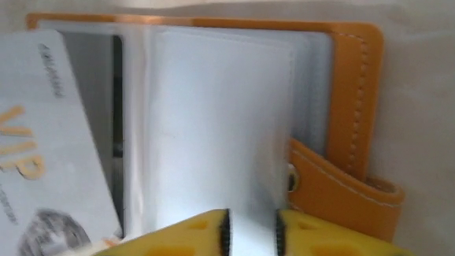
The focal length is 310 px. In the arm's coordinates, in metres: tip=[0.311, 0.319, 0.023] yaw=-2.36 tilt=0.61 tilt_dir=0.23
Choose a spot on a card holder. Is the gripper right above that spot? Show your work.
Card holder: pixel (334, 190)
Where the gripper would land: (255, 222)
Gap right in the image: about 0.024 m
Gap up in the image: about 0.016 m
Image right, in the arm's axes = (cos(yaw), sin(yaw)) = (cos(-2.36), sin(-2.36)) = (-0.710, -0.704)
Image up, in the arm's axes = (-sin(yaw), cos(yaw)) = (0.704, -0.710)
Move = gap right * image right + gap up * image up = 0.024 * (-0.710, -0.704) + 0.016 * (0.704, -0.710) = (-0.006, -0.028) m
New position = tip + move = (0.311, 0.319) + (-0.006, -0.028) = (0.305, 0.291) m
Distance to move = sqrt((-0.006)^2 + (-0.028)^2) = 0.029 m
Lined up (within 0.02 m)? 0.029 >= 0.02, so no
